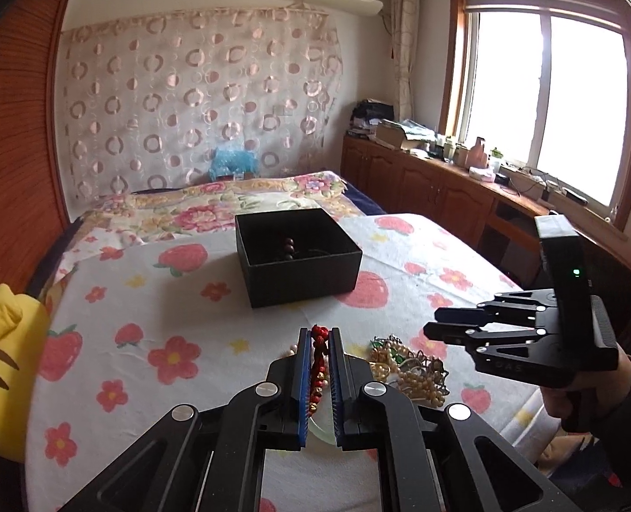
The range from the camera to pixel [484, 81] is 4.7ft.
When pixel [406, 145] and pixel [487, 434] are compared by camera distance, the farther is pixel [406, 145].
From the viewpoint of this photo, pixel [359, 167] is 7.2ft away.
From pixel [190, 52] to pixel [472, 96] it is 7.0ft.
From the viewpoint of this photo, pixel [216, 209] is 3.9ft away.
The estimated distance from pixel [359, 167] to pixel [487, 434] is 7.5ft.
